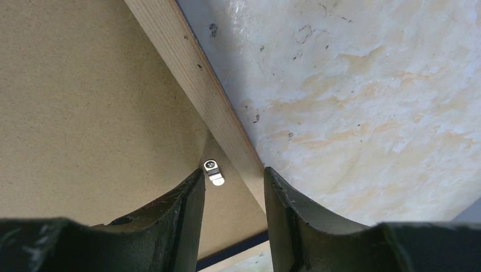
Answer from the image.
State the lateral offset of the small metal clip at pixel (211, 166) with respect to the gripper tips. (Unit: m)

0.014 meters left

